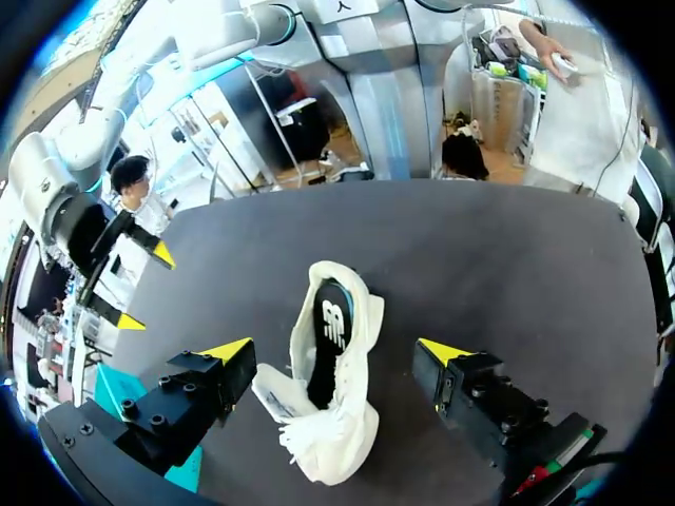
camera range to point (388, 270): 35 cm
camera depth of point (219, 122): 197 cm
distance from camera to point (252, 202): 60 cm
